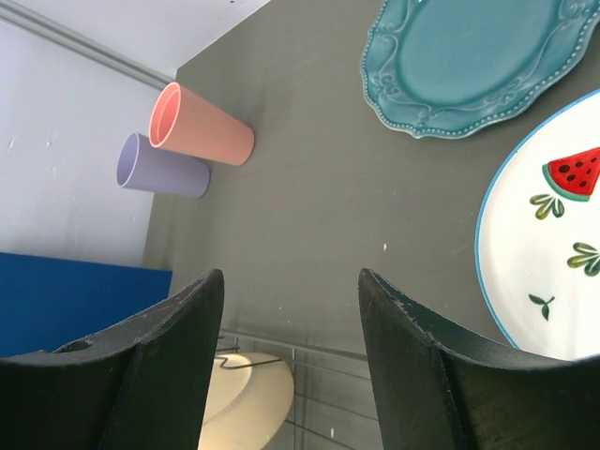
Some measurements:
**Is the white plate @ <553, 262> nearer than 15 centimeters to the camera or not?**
no

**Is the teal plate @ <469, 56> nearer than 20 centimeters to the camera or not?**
no

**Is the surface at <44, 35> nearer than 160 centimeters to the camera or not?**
yes

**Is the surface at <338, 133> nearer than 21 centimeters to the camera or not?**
no

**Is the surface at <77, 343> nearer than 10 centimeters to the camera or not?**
yes

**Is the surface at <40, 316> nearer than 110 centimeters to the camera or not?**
yes

